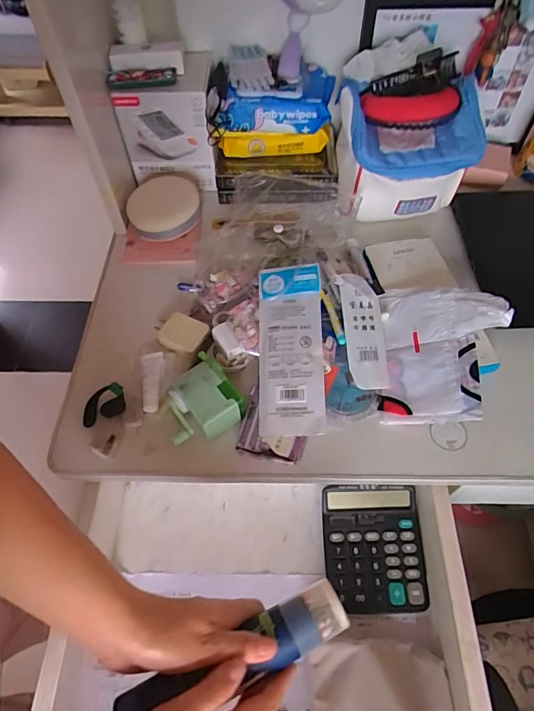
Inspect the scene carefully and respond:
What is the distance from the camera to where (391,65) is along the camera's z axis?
0.613 meters

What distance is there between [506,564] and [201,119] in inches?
44.97

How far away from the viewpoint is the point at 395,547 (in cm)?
54.0

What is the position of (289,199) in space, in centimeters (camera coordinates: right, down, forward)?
(3.5, -24.2, 69.0)

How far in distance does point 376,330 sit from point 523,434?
0.662 ft

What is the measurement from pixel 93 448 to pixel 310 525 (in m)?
0.286

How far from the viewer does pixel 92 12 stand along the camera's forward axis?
23.87 inches

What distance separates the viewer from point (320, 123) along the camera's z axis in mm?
647

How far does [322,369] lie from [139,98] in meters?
0.447

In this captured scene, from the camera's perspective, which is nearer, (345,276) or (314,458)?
(314,458)

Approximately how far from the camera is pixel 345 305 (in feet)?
1.803

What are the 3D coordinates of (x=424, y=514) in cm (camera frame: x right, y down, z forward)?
(19.2, 19.5, 54.7)

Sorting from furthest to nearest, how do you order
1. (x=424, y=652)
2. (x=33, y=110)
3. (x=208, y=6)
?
(x=33, y=110), (x=208, y=6), (x=424, y=652)

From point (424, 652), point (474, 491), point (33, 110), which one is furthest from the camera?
point (33, 110)

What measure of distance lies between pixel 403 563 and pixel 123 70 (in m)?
0.728

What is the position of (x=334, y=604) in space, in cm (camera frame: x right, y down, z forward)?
(5.5, 20.5, 36.7)

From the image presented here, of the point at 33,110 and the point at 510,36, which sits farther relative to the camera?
the point at 33,110

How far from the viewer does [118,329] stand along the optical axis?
0.590 metres

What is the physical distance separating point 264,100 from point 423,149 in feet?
0.751

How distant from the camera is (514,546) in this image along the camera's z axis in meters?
1.044

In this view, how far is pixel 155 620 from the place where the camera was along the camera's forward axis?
1.043ft

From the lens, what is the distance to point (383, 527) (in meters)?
0.550

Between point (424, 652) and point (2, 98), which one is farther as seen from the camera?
point (2, 98)
